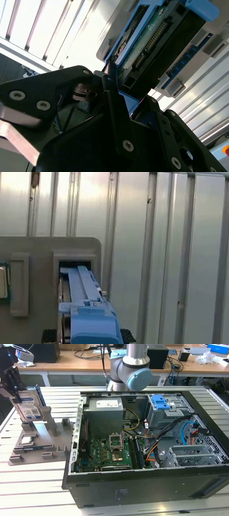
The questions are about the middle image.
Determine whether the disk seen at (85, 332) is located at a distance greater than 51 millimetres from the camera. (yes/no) Yes
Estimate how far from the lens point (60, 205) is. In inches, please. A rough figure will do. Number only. 12
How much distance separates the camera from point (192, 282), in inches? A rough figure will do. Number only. 13
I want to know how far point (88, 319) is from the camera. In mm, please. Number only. 128
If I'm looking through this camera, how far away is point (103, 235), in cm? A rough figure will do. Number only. 32
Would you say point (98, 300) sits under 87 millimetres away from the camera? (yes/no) No
